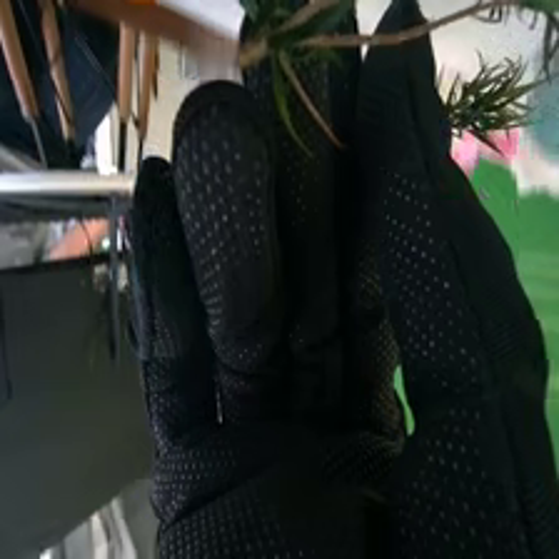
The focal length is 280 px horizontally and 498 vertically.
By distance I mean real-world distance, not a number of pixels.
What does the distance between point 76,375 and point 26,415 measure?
88mm

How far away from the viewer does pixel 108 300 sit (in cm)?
66.6

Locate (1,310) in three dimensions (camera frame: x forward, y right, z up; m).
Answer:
(0.538, -0.539, -0.036)

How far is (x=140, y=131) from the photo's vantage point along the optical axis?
0.875 meters

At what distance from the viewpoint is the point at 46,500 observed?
23.32 inches

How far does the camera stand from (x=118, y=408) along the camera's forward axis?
68.7 centimetres

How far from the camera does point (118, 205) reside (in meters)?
0.654

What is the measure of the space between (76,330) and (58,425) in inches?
4.62

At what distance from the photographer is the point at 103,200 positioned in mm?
636

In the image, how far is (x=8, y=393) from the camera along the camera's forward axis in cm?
54.5

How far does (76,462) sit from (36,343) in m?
0.173

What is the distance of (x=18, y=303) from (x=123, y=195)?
22.6 centimetres

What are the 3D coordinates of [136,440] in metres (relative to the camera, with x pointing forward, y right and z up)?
(0.725, -0.378, -0.237)

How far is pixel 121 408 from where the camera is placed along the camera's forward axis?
69.2 centimetres

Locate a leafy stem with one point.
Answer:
(330, 41)
